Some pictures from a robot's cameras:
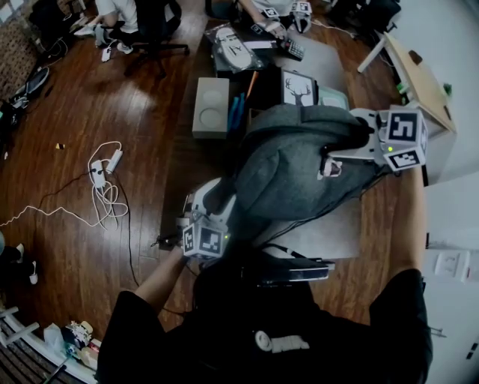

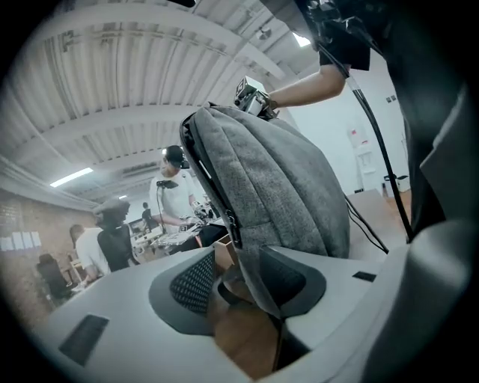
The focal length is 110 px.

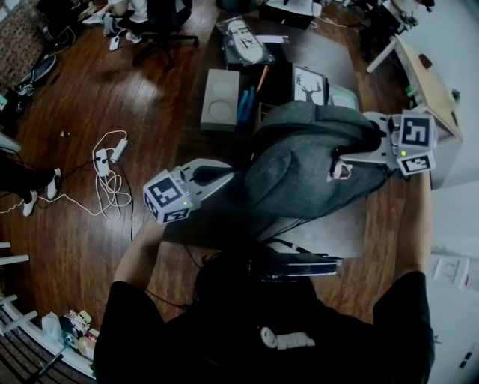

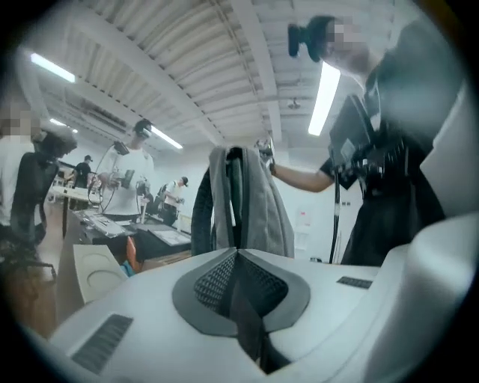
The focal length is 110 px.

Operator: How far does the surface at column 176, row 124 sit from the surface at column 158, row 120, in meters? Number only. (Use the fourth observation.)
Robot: 0.54
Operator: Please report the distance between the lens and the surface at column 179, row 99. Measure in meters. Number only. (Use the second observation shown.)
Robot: 1.77
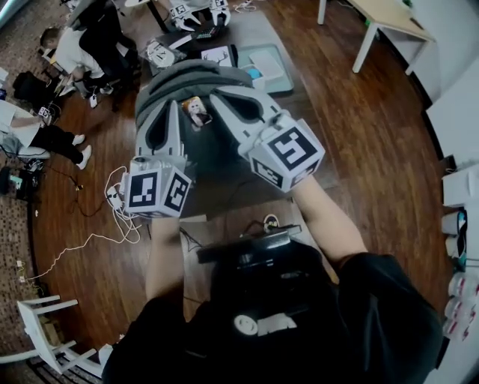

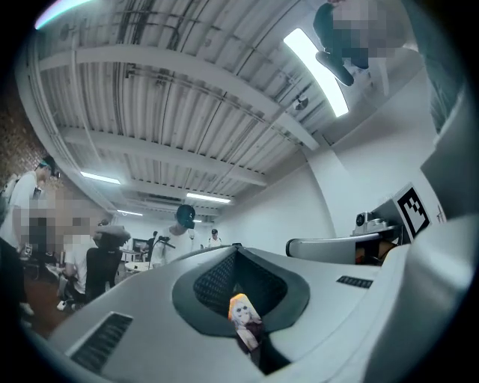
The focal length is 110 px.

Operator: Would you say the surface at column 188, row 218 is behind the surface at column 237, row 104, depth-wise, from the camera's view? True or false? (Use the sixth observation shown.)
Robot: False.
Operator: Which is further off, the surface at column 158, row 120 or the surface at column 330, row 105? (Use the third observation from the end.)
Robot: surface at column 158, row 120
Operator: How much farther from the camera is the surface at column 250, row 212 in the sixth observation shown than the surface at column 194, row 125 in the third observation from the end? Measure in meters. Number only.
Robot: 0.83
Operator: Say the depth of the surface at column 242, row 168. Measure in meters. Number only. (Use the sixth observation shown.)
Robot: 2.85
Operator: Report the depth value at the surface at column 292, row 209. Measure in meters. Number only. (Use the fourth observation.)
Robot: 2.24
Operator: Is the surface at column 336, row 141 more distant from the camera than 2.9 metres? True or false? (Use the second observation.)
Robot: False.
